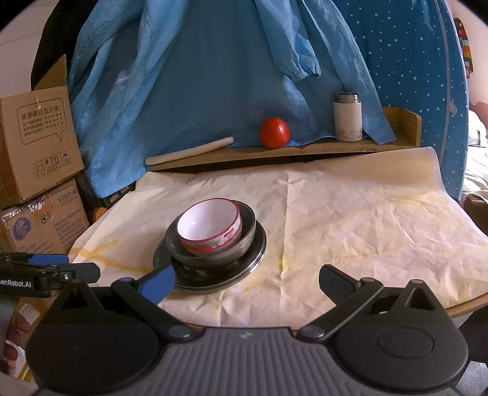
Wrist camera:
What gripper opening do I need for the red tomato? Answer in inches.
2.7
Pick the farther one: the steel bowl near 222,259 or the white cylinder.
white cylinder
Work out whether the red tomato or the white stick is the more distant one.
white stick
